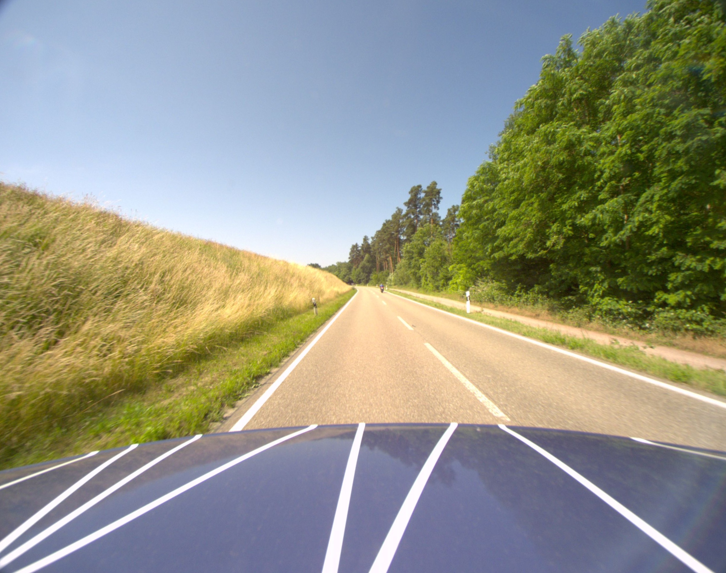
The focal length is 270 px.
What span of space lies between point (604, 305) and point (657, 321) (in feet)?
7.53

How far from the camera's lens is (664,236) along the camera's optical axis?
9.32 m

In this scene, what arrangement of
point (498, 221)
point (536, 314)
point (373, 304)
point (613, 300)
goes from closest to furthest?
point (613, 300) < point (536, 314) < point (498, 221) < point (373, 304)

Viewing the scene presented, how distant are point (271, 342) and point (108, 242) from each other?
6414 millimetres

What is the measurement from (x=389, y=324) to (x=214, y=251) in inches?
509

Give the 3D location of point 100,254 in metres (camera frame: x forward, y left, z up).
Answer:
(7.42, 7.15, 0.86)

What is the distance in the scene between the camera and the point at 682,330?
878 cm

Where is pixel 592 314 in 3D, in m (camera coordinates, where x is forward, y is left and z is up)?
(12.08, -10.19, -1.25)

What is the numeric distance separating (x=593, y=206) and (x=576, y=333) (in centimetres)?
526

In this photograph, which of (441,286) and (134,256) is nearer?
(134,256)

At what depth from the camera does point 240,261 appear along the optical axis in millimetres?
19103

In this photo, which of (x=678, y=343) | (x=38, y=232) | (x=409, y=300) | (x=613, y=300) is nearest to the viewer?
(x=38, y=232)

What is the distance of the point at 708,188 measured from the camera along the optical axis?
716cm

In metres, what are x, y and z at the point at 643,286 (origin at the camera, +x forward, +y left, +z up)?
(9.88, -10.17, 0.00)

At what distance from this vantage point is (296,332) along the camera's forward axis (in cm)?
901

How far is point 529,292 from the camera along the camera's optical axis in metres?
18.7

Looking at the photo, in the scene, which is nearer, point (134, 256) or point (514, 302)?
point (134, 256)

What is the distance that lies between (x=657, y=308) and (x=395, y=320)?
31.0 ft

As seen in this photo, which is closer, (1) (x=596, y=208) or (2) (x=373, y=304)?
(1) (x=596, y=208)

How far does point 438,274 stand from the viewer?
42045mm

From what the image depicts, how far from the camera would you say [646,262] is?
31.3 ft

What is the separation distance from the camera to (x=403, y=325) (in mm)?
10847

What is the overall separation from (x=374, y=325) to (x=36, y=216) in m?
10.4
